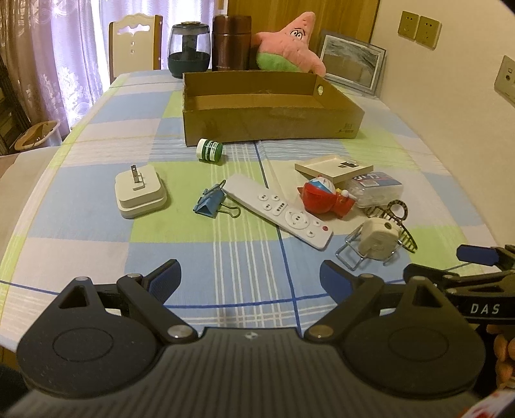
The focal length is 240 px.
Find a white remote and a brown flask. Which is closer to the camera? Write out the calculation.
White remote: pixel (254, 196), depth ≈ 29.3 cm
Brown flask: pixel (231, 31), depth ≈ 51.3 cm
Comparison: 29.3 < 51.3
Answer: white remote
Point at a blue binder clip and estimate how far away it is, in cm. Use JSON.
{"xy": [208, 205], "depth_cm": 27.8}
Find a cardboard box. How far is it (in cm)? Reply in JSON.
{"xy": [251, 96], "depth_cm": 52.5}
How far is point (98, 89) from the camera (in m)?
1.29
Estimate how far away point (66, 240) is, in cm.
23.3
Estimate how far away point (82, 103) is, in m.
1.33
